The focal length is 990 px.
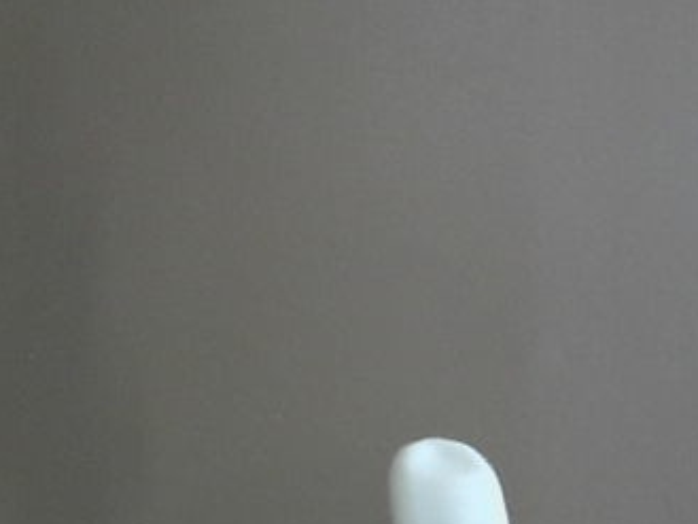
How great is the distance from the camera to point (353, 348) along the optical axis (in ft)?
0.93

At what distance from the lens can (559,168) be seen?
12.30 inches

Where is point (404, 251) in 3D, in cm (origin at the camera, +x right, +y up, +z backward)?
(1.7, 0.3, -29.5)

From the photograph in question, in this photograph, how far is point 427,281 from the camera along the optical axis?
294 mm

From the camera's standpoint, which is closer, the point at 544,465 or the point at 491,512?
the point at 491,512

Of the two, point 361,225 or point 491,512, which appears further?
point 361,225

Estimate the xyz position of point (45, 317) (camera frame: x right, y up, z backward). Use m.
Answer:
(-0.080, -0.015, -0.267)

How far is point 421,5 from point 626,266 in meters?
0.10

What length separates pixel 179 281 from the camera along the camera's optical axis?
0.909 ft

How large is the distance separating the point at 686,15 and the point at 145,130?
18.5 cm

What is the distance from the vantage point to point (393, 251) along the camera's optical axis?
294 millimetres

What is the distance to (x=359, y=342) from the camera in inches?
11.24

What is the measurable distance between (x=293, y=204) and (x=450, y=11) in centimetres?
8.2

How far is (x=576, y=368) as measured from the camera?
30.0 centimetres

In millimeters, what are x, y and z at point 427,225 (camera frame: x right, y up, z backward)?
(24, 11, -298)

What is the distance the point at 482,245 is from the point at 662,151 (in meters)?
0.07

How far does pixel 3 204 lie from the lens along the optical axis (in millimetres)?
270

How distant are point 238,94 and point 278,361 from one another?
7.8 cm

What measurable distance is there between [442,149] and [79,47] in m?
0.11

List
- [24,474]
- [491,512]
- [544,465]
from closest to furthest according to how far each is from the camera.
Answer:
[491,512]
[24,474]
[544,465]

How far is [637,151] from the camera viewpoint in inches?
12.62

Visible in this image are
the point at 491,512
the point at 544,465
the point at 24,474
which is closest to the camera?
the point at 491,512

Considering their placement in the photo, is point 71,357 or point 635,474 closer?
point 71,357
